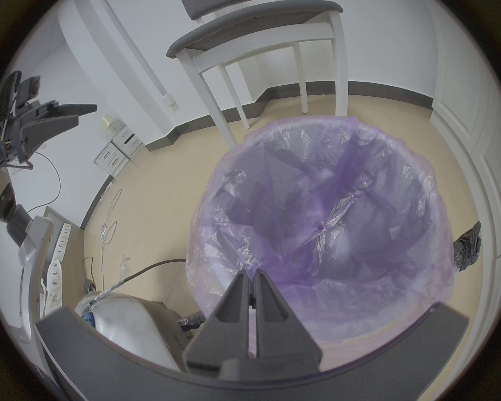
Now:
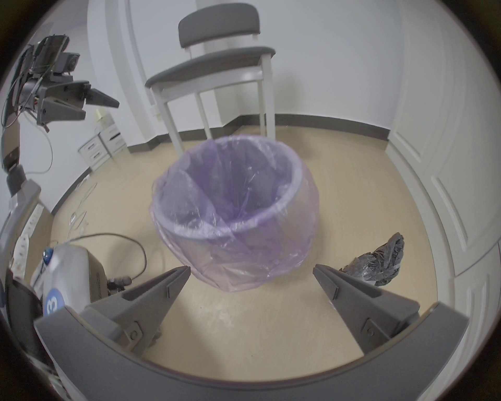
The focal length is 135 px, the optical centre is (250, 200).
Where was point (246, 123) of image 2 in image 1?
[273, 96]
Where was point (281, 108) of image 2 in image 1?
[313, 75]
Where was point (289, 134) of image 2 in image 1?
[329, 104]
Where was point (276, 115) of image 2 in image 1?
[307, 83]
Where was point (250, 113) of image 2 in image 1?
[279, 85]
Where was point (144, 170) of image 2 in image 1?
[172, 166]
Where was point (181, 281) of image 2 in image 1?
on the gripper
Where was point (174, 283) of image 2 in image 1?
on the gripper
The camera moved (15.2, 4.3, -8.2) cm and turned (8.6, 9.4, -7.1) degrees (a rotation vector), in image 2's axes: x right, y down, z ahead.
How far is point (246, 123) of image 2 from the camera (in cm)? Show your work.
Same point in image 1: (273, 96)
Lens distortion: too large to triangulate
Estimated depth ≈ 102.2 cm
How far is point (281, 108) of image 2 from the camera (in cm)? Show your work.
Same point in image 1: (313, 75)
Lens distortion: too large to triangulate
Estimated depth ≈ 85.2 cm
